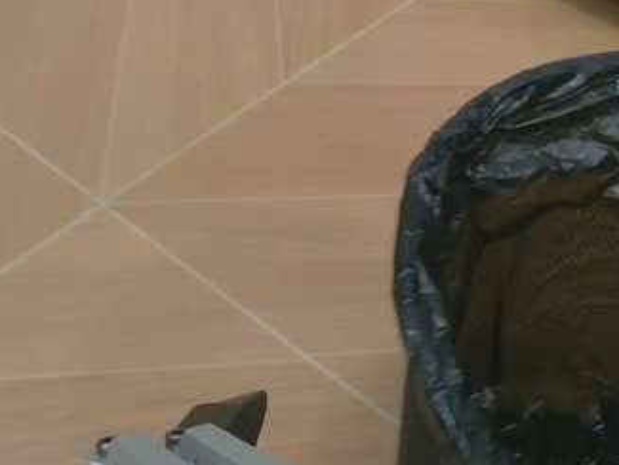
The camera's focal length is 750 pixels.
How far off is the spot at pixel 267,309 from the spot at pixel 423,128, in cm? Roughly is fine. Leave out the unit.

23

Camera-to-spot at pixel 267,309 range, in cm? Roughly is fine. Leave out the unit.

51

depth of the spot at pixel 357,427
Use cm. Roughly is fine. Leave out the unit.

46

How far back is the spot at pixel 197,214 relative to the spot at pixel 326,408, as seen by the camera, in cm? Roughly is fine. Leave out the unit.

10

